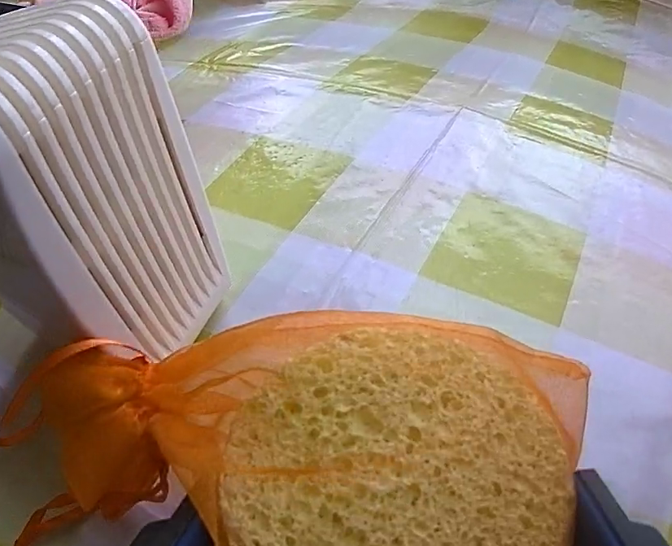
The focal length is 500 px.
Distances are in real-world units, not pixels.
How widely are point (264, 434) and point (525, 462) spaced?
0.055 metres

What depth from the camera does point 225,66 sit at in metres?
0.330

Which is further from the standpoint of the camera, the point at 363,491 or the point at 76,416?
the point at 76,416

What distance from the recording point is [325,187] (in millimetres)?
227

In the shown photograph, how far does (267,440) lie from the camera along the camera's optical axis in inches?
3.91

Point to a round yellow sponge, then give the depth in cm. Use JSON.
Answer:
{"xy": [395, 497], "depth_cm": 9.0}

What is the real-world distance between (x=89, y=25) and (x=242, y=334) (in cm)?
8.5

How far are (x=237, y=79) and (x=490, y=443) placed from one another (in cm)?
28.9

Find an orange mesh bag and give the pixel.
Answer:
[127,416]

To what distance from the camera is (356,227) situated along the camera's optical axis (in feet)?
0.682

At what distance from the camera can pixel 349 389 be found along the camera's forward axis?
0.105 meters

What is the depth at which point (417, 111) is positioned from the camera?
0.266m

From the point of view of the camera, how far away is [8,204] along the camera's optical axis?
0.286ft

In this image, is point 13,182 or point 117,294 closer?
point 13,182

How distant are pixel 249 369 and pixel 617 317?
13.6 cm

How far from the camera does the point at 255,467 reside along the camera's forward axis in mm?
95

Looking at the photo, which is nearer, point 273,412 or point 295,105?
point 273,412

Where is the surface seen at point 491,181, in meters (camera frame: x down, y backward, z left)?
(-0.044, -0.223, -0.071)

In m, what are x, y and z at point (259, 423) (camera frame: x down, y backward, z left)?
(0.031, -0.102, 0.017)

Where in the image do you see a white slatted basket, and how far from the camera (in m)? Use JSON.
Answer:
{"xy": [70, 172], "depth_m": 0.098}
